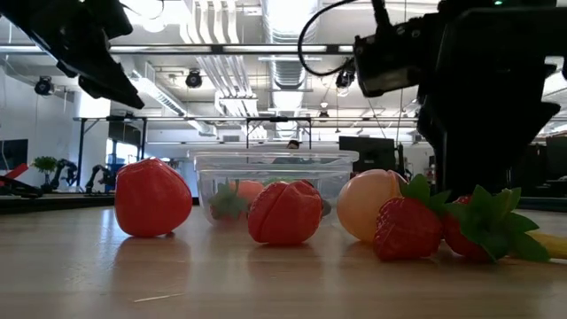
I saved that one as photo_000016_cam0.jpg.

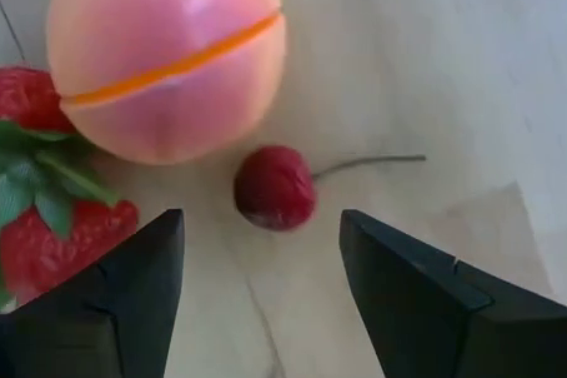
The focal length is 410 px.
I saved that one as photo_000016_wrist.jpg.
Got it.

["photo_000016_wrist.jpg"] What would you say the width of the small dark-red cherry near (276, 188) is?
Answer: 21 mm, roughly.
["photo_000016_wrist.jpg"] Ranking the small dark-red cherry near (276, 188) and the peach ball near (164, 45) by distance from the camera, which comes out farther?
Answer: the small dark-red cherry
